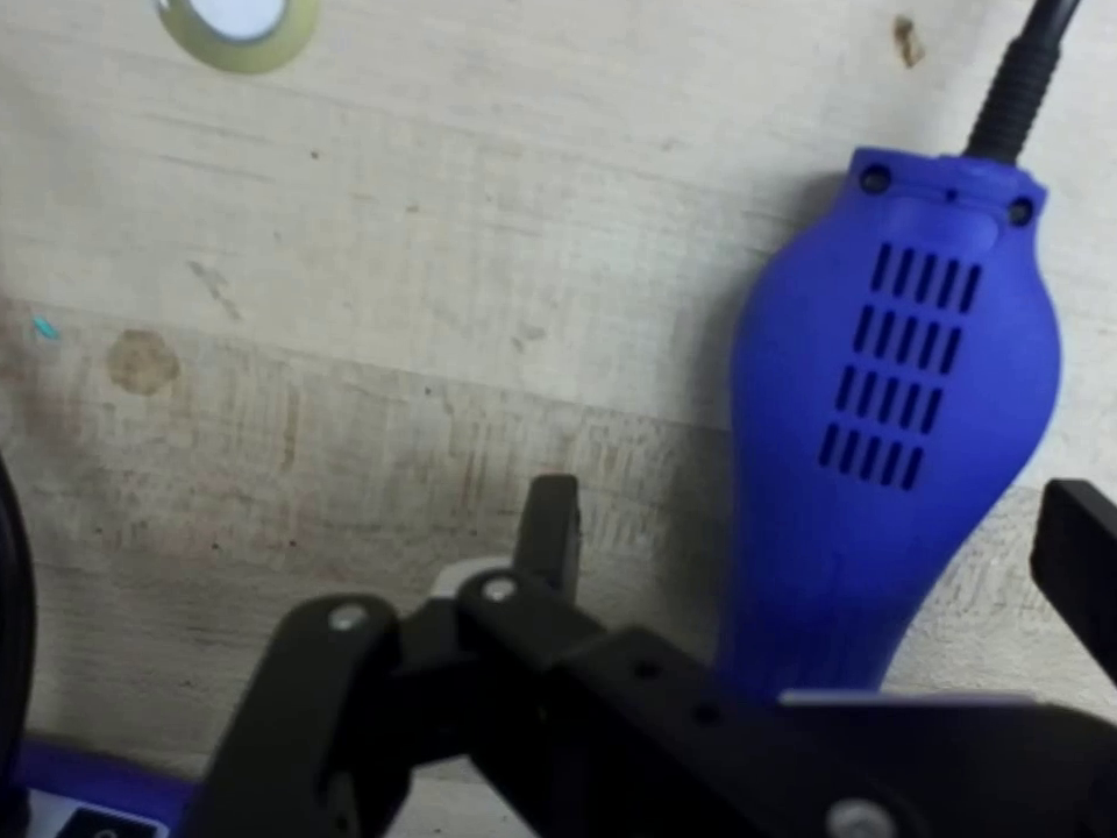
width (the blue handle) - 2.0in
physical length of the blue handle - 3.7in
